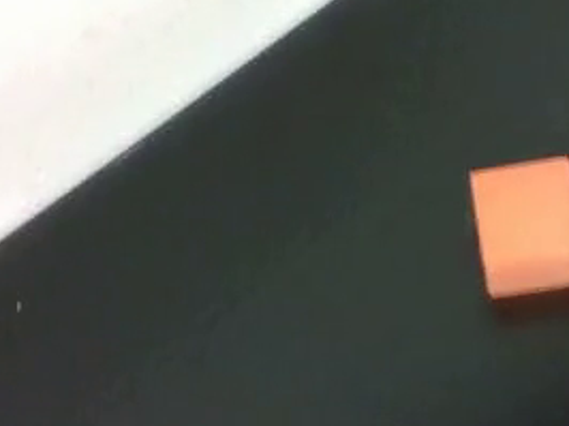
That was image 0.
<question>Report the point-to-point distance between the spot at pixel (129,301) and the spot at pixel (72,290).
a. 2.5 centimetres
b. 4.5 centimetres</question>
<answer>a</answer>
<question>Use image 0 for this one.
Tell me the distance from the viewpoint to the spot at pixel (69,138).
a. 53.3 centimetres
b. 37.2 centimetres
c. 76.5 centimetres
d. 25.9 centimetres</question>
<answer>a</answer>
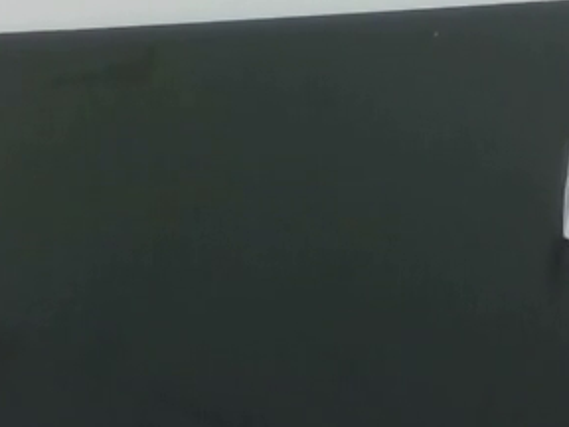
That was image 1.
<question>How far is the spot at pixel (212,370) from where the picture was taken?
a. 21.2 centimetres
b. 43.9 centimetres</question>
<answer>b</answer>
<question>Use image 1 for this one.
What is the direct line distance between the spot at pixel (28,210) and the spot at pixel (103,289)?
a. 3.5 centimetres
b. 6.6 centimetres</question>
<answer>b</answer>
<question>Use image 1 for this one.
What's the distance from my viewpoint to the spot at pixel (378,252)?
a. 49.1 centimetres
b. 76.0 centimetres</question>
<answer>a</answer>
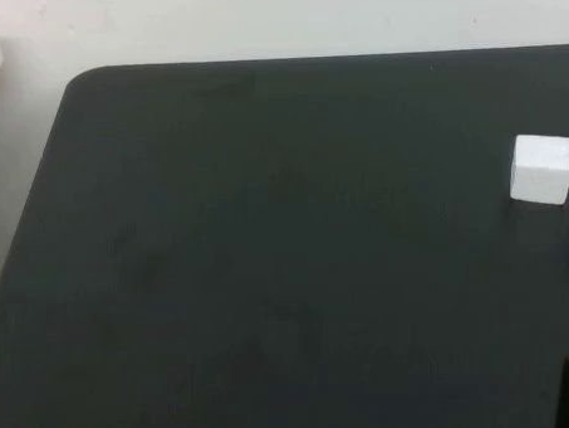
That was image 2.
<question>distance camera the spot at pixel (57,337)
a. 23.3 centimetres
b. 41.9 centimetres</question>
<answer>b</answer>
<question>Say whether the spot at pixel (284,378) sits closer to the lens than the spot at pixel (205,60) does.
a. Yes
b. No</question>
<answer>a</answer>
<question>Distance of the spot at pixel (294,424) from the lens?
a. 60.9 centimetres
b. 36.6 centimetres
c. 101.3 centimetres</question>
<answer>b</answer>
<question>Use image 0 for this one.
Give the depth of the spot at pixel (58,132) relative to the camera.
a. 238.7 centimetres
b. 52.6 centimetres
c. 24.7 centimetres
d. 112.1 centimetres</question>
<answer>b</answer>
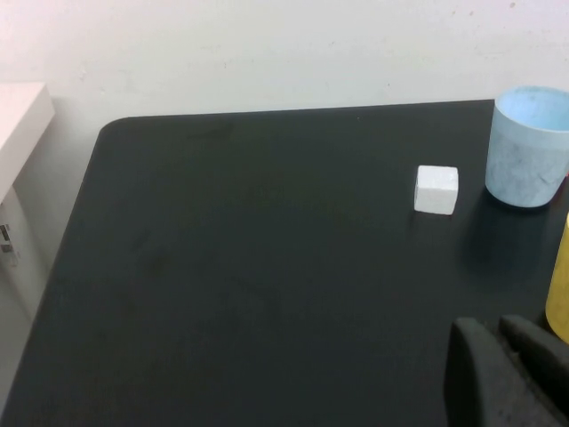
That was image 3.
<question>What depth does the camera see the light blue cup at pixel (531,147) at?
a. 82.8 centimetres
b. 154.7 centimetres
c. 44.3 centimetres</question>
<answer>c</answer>
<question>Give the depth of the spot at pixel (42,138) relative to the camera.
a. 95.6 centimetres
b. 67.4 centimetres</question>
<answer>b</answer>
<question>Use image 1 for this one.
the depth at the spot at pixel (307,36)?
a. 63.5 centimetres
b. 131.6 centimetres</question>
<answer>a</answer>
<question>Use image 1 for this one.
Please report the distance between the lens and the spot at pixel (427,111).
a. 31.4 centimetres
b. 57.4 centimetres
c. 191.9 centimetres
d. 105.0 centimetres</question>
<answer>b</answer>
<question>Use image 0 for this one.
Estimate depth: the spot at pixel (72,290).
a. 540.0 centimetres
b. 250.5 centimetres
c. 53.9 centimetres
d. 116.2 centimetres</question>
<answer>c</answer>
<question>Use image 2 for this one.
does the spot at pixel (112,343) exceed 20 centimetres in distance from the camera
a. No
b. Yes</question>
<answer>b</answer>
